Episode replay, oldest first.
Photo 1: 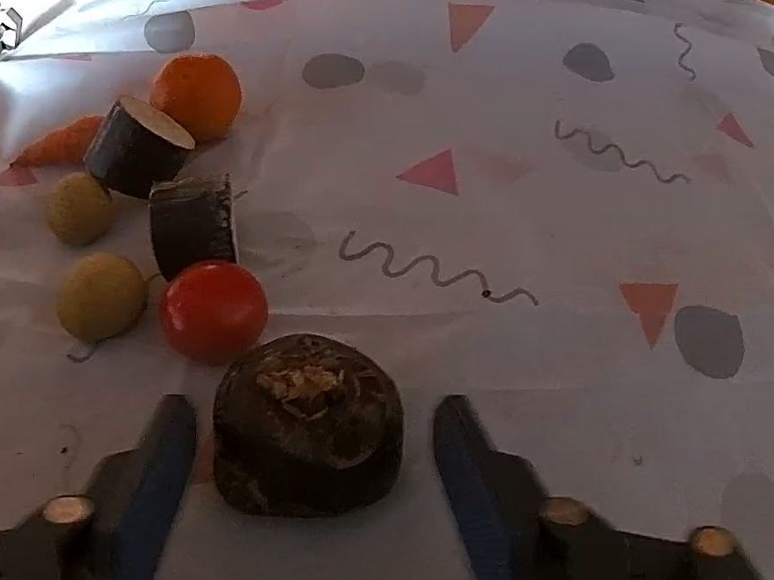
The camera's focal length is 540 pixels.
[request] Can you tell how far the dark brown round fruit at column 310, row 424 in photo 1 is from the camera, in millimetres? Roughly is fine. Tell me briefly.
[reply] 114 mm or so.
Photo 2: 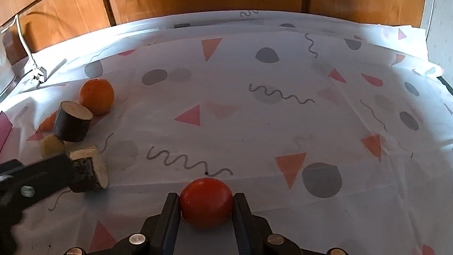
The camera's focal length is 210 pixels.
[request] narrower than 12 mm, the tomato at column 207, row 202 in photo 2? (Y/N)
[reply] N.
